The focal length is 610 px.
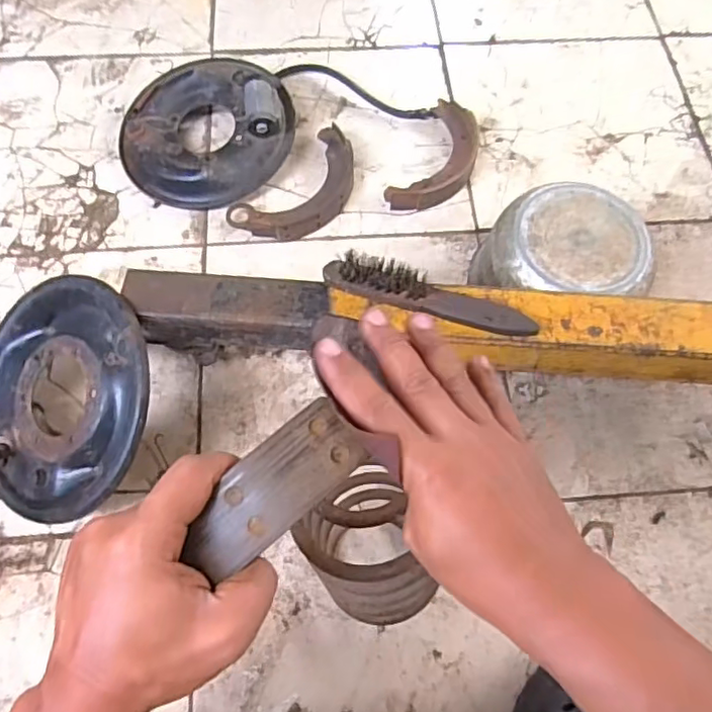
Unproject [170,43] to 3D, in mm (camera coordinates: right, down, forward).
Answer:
(-320, -537, 1053)

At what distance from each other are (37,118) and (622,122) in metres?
0.94

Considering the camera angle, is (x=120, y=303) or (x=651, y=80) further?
(x=651, y=80)

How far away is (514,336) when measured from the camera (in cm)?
65.1

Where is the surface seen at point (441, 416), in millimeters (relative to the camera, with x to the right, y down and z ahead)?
(41, 29, 292)

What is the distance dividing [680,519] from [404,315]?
42.9 centimetres

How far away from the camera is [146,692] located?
25.5 centimetres

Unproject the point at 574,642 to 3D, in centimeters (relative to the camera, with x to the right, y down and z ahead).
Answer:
(9.2, 12.1, 25.8)

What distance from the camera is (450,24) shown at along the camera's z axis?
1089 millimetres

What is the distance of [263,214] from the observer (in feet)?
2.92

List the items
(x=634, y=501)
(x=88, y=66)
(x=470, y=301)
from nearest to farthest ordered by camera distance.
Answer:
(x=470, y=301) < (x=634, y=501) < (x=88, y=66)

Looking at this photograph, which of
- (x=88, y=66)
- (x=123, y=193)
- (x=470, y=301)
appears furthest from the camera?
(x=88, y=66)

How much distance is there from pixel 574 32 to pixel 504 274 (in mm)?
603

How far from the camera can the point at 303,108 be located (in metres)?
0.99

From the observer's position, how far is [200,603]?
262 mm

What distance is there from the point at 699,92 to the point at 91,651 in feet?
3.85

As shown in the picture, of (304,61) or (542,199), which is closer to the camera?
(542,199)

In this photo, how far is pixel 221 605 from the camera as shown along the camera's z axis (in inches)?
10.38

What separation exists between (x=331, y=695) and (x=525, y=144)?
0.83 m

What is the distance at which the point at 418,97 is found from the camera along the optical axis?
39.85 inches

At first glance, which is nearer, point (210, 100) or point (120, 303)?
point (120, 303)

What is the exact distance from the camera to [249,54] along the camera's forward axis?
3.420ft

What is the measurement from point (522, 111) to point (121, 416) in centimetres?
77.7
